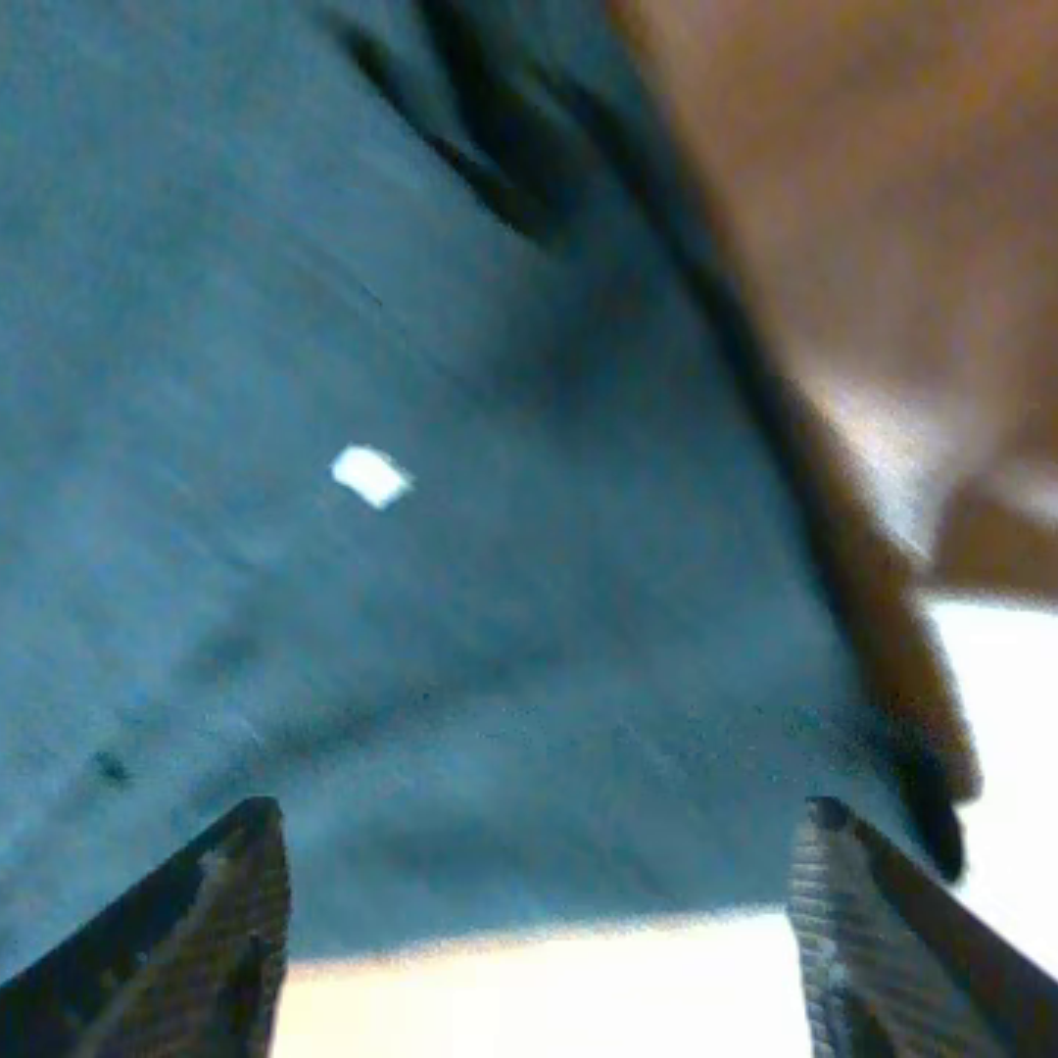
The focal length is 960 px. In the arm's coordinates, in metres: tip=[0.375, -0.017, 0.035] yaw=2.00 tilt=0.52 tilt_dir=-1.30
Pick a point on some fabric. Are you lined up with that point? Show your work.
Fabric: pixel (283, 233)
Spot straight below the gripper: (704, 677)
Error right in the image ~ -0.071 m
Error up in the image ~ 0.057 m
Image right, in the arm's axes = (cos(yaw), sin(yaw)) = (cos(2.00), sin(2.00)) = (-0.416, 0.909)
Image up, in the arm's axes = (-sin(yaw), cos(yaw)) = (-0.909, -0.416)
Move = error right * image right + error up * image up = -0.071 * (-0.416, 0.909) + 0.057 * (-0.909, -0.416) = (-0.022, -0.088) m
New position = tip + move = (0.375, -0.017) + (-0.022, -0.088) = (0.353, -0.105) m
Length of the move = sqrt((-0.022)**2 + (-0.088)**2) = 0.091 m
Lined up (within 0.02 m)? 0.091 >= 0.02, so no
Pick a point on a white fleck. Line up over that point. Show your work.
White fleck: pixel (365, 471)
Spot straight below the gripper: (704, 677)
Error right in the image ~ -0.058 m
Error up in the image ~ 0.021 m
Image right, in the arm's axes = (cos(yaw), sin(yaw)) = (cos(2.00), sin(2.00)) = (-0.416, 0.909)
Image up, in the arm's axes = (-sin(yaw), cos(yaw)) = (-0.909, -0.416)
Move = error right * image right + error up * image up = -0.058 * (-0.416, 0.909) + 0.021 * (-0.909, -0.416) = (0.005, -0.061) m
New position = tip + move = (0.375, -0.017) + (0.005, -0.061) = (0.380, -0.078) m
Length of the move = sqrt(0.005**2 + (-0.061)**2) = 0.061 m
Already lined up (within 0.02 m)? 0.061 >= 0.02, so no
